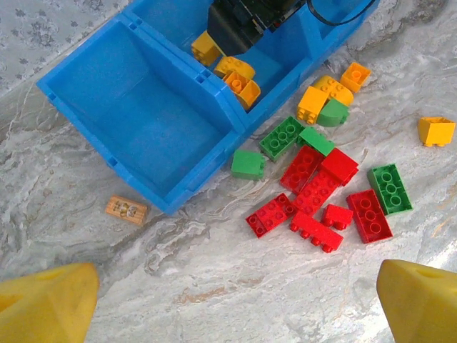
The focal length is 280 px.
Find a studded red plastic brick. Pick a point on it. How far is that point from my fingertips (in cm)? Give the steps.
Where the fingertips would meet: at (235, 277), depth ≈ 9.3 cm
Studded red plastic brick: at (337, 217), depth ≈ 35.0 cm
Forward = object depth − fingertip depth = 35.0 − 9.3 = 25.7 cm
Right of the fingertips ≈ 13.1 cm
Down from the fingertips ≈ 2.2 cm
Distance = √(forward² + right² + down²) = √(25.7² + 13.1² + 2.2²) = 28.9 cm
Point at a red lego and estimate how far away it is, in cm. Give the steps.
Position in the image: (373, 228)
Opposite edges: (360, 192), (378, 240)
Size in pixels = √((378 − 360)² + (240 − 192)²) = 51 px
True size ≈ 6.3 cm
Depth = focal length × true size / size in pixels = 280 × 6.3 / 51 = 34.6 cm
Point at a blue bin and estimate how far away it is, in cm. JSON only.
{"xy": [164, 121], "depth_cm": 45.4}
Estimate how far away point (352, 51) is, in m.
0.46
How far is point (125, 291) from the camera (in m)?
0.38
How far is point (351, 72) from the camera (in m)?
0.43
